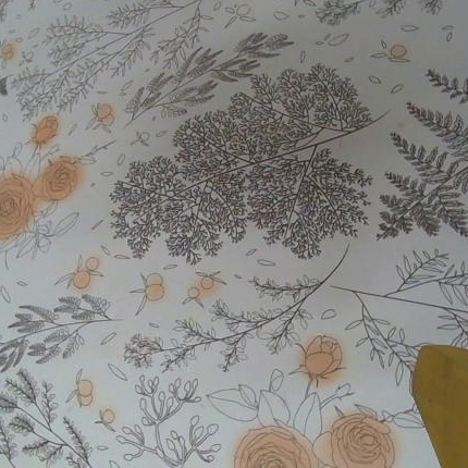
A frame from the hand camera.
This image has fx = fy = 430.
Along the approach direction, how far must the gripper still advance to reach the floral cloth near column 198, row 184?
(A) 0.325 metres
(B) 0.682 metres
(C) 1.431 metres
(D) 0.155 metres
(D) 0.155 metres

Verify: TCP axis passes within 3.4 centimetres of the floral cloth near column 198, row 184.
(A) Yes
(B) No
(A) Yes

